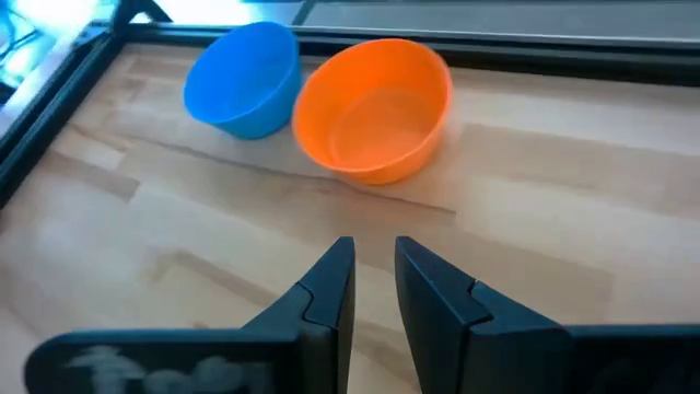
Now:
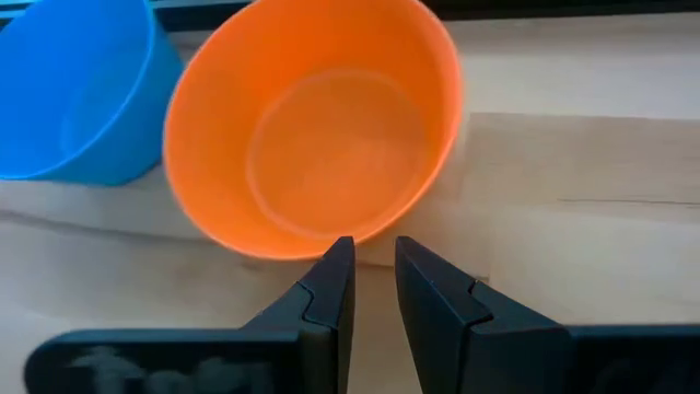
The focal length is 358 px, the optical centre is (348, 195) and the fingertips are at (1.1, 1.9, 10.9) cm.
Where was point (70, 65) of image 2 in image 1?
[242, 65]
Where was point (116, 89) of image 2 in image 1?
[263, 84]
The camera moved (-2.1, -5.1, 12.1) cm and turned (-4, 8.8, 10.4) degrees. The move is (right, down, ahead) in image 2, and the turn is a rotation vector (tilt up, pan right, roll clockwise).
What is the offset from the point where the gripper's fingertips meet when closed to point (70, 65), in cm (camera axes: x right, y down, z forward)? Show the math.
In image 1: (242, 65)
Lens distortion: small
With the camera's turn undone = (242, 65) rotated by (4, -8.8, -10.4) degrees = (148, 55)
Shift in x = 148 − 70 = 78 px
Pixels from centre = 148 − 348 = -200 px
Depth = (focal length × move right − pixels from centre × move ahead) ÷ shift = (358 × (-2.1) − (-200) × 12.1) ÷ 78 = (-751.8 − (-2420)) ÷ 78 = 1668.2 ÷ 78 = 21.4 cm
Right of the camera ≈ -16.9 cm
Down from the camera ≈ -7.9 cm
Offset = (right, down, depth) − fingertips = (-16.9, -7.9, 21.4) − (1.1, 1.9, 10.9) = (-18.0, -9.8, 10.5) cm
Would the fingertips close on that exact spot? no
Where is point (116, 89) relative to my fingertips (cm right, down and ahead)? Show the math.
In image 1: (263, 84)
Lens distortion: small
With the camera's turn undone = (263, 84) rotated by (4, -8.8, -10.4) degrees = (177, 73)
Shift in x = 177 − 116 = 61 px
Pixels from centre = 177 − 348 = -171 px
Depth = (focal length × move right − pixels from centre × move ahead) ÷ shift = (358 × (-2.1) − (-171) × 12.1) ÷ 61 = (-751.8 − (-2069.1)) ÷ 61 = 1317.3 ÷ 61 = 21.6 cm
Right of the camera ≈ -14.2 cm
Down from the camera ≈ -6.5 cm
Offset = (right, down, depth) − fingertips = (-14.2, -6.5, 21.6) − (1.1, 1.9, 10.9) = (-15.3, -8.4, 10.7) cm
Would the fingertips close on that exact spot? no
